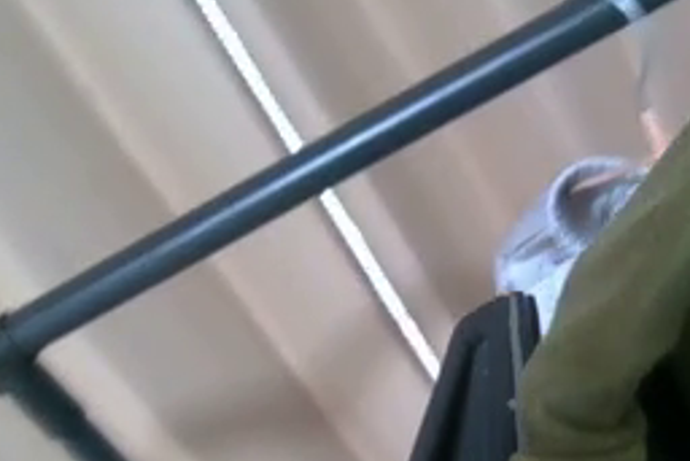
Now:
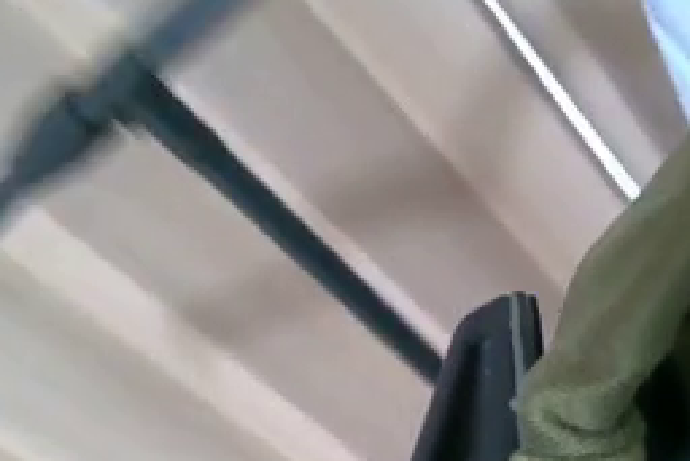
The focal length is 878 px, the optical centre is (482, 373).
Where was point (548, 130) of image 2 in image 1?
[406, 378]
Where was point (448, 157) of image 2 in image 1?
[308, 387]
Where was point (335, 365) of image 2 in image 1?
out of view
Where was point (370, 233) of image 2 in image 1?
[221, 453]
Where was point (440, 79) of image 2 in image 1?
[309, 322]
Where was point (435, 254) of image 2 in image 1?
out of view
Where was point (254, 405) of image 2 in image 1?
out of view
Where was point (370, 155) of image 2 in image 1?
[231, 380]
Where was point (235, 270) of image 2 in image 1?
out of view
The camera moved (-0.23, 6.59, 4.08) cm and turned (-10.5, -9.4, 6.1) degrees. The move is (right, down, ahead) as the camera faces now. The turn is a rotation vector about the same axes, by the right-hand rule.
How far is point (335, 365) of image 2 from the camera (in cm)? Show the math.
Match in image 1: out of view, so can't triangulate
Estimated depth ≈ 88.6 cm
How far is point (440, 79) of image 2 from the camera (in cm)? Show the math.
Match in image 1: (309, 322)
Lens distortion: small
Corrected for the turn = (309, 322) rotated by (10.5, 9.4, -6.1) degrees = (440, 171)
Parallax in y = 171 - 79 = 92 px
Pixels from centre = 171 - 373 = -202 px
Depth = (focal length × move down - pixels from centre × move ahead) / parallax = (878 × 6.59 - (-202) × 4.08) / 92 = (5786.02 - (-824.16)) / 92 = 6610.18 / 92 = 71.8 cm
